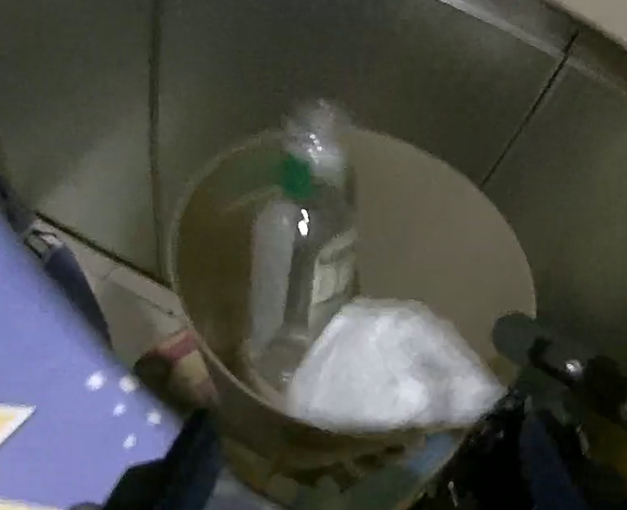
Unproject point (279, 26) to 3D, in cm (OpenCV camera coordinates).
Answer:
(-3.4, -20.6, 42.1)

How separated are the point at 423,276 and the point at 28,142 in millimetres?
677

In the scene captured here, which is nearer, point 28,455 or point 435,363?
point 28,455

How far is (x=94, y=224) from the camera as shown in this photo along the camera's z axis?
2.640 feet

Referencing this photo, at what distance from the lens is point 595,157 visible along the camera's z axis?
38.0cm

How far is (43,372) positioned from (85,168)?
2.000 feet

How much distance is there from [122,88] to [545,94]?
0.46 metres

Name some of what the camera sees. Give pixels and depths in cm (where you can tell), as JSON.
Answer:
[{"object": "beige bin", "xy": [199, 237], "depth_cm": 28.4}, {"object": "clear plastic bottle", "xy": [313, 246]}]

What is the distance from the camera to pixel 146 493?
8.5 cm

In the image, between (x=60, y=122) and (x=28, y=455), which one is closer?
(x=28, y=455)

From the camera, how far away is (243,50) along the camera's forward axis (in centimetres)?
45.5

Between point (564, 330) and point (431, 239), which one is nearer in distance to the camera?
point (431, 239)

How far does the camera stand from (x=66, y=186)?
0.76 metres

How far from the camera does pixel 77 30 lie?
1.668 feet

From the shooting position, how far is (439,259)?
1.158 feet

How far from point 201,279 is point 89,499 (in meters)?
0.16

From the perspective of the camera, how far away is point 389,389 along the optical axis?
237mm

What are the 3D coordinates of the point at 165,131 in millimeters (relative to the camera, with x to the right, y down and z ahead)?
(-179, -149, 575)
